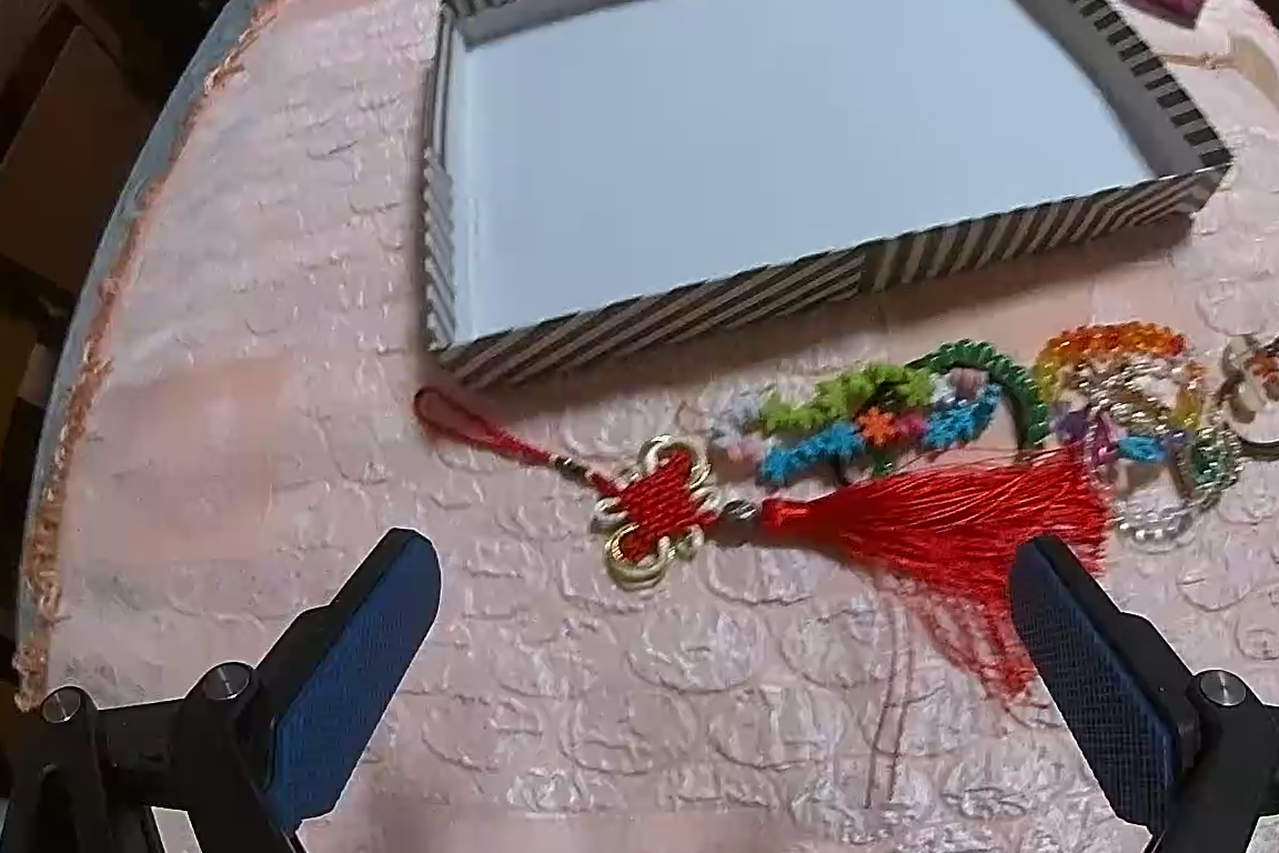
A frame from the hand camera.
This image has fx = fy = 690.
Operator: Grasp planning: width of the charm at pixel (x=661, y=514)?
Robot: Approximately 1.9 in
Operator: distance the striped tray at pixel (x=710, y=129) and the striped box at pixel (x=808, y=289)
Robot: Approximately 4.0 in
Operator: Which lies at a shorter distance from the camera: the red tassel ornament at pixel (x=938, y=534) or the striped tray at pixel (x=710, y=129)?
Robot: The red tassel ornament
